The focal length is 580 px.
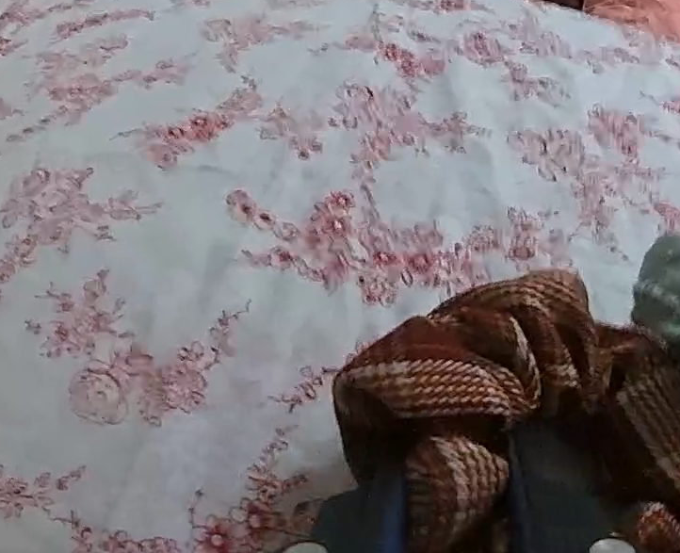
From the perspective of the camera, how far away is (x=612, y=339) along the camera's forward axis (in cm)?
11.5

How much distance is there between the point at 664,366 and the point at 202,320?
12.1 cm

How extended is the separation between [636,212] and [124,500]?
0.639 ft

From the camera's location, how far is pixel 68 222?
0.191 m

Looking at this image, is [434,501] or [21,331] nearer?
[434,501]

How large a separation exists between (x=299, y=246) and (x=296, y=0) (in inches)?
8.44

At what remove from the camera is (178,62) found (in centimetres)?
27.0

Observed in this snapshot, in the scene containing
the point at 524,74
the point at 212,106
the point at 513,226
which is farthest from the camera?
the point at 524,74

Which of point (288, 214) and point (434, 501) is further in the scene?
point (288, 214)

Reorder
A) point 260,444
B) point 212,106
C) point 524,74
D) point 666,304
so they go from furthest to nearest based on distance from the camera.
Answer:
point 524,74
point 212,106
point 260,444
point 666,304

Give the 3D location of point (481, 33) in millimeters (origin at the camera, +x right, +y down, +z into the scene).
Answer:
(75, -138, 301)

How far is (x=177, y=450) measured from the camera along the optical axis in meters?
0.136

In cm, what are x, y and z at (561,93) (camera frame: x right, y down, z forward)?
(10.4, -9.0, 25.6)

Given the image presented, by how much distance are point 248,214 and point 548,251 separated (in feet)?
0.329

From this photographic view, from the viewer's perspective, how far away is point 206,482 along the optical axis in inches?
5.12

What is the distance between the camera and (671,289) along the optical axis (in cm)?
11.7

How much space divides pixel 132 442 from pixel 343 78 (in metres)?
0.185

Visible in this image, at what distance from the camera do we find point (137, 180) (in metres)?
0.206

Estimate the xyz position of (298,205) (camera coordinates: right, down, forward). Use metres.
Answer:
(-0.014, -0.024, 0.195)

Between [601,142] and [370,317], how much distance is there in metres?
0.141

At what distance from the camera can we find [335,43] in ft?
0.929

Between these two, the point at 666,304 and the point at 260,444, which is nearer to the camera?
the point at 666,304

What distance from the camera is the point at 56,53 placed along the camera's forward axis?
11.41 inches
